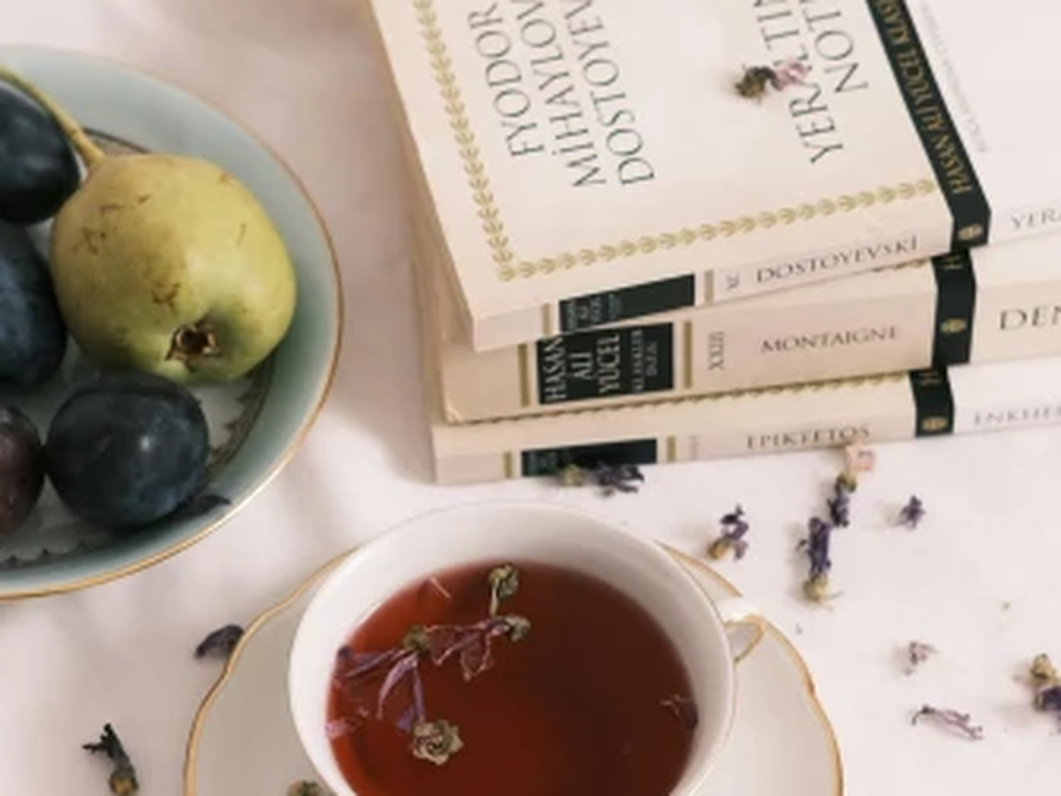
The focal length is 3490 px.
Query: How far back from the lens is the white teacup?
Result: Roughly 756 mm.
